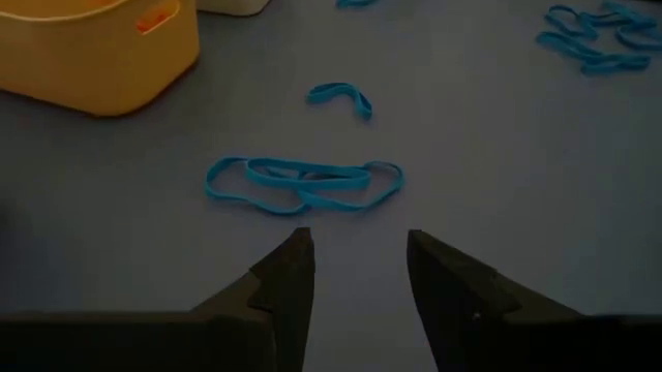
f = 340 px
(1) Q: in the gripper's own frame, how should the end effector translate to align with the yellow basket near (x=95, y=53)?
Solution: Correction is 16.3 cm to the left and 6.5 cm up.
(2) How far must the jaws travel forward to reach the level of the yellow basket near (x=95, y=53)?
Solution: The yellow basket near (x=95, y=53): 13.2 cm.
